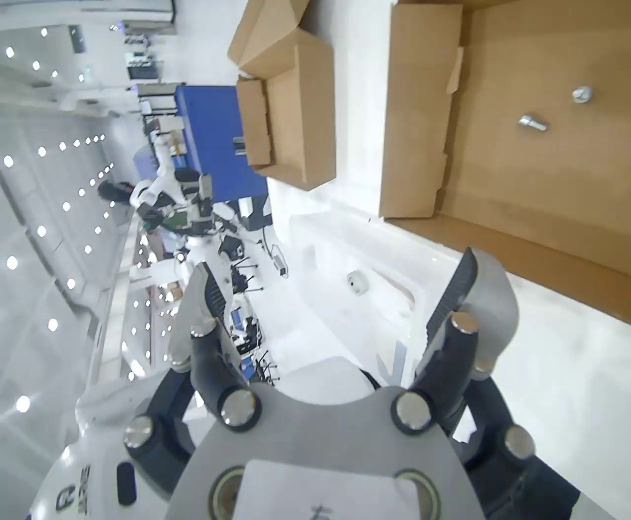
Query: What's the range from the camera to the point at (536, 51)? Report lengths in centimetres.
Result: about 17.8 centimetres
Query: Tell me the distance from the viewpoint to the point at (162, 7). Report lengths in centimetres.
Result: about 343.2 centimetres
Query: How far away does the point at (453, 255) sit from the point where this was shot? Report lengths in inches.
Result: about 11.7 inches
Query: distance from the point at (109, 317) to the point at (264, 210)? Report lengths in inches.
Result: about 170.8 inches
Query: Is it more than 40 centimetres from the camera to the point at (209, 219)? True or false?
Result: true
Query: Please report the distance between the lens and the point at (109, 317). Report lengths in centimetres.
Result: about 413.2 centimetres
